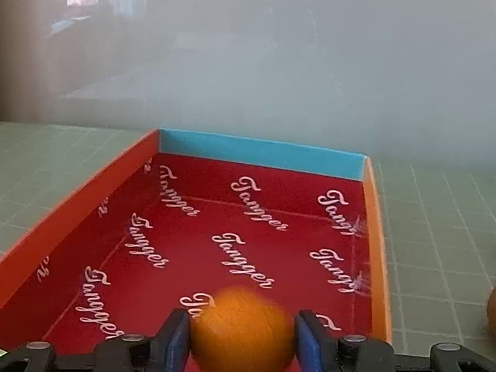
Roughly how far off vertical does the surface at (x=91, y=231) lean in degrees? about 3°
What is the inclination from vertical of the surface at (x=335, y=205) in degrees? about 4°
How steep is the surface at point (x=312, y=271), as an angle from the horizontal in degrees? about 1°
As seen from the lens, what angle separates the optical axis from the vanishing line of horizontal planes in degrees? about 26°
